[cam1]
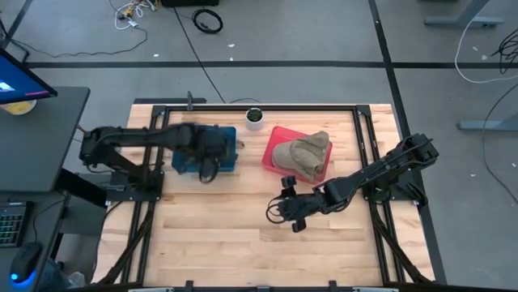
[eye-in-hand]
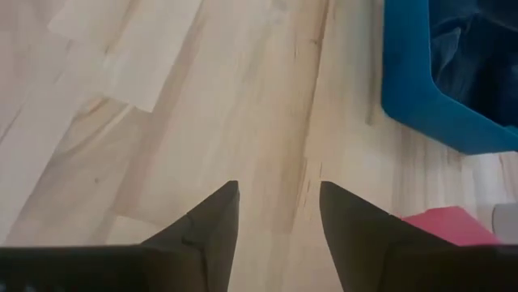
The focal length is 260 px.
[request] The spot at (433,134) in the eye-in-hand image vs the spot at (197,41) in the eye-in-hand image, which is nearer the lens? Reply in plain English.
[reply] Measured from the camera, the closer of the spot at (433,134) in the eye-in-hand image and the spot at (197,41) in the eye-in-hand image is the spot at (197,41) in the eye-in-hand image.
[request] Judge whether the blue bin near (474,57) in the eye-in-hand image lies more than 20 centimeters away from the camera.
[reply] Yes.
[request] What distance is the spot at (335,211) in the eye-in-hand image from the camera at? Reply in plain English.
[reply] The camera sees the spot at (335,211) in the eye-in-hand image at a depth of 9.0 centimeters.
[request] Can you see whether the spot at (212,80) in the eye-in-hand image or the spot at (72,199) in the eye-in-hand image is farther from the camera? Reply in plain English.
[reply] Depth comparison of the spot at (212,80) in the eye-in-hand image and the spot at (72,199) in the eye-in-hand image: the farther is the spot at (212,80) in the eye-in-hand image.
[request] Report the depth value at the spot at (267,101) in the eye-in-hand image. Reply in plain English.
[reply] The spot at (267,101) in the eye-in-hand image appears at a camera distance of 25.2 centimeters.
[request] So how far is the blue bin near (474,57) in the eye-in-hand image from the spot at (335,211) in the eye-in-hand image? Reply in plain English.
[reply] The distance separating the blue bin near (474,57) in the eye-in-hand image and the spot at (335,211) in the eye-in-hand image is roughly 35.2 centimeters.
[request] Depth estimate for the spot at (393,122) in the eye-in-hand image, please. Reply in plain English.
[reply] The estimated depth of the spot at (393,122) in the eye-in-hand image from the camera is 31.4 centimeters.
